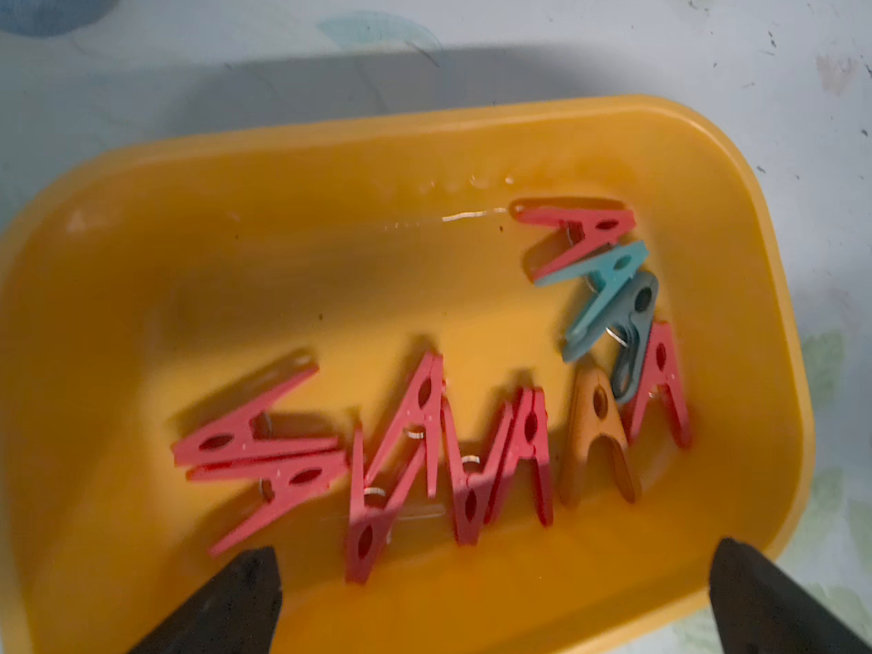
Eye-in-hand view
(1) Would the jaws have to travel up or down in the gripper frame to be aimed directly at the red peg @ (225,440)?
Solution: down
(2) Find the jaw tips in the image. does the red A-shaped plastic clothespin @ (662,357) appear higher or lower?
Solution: higher
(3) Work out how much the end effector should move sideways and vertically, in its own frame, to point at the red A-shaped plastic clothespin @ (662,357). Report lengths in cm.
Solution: right: 8.0cm / down: 4.0cm
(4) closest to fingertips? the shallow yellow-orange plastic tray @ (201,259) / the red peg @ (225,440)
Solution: the red peg
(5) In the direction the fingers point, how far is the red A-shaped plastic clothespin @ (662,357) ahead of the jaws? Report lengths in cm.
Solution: around 12.1cm
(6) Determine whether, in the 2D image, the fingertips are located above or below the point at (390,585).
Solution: above
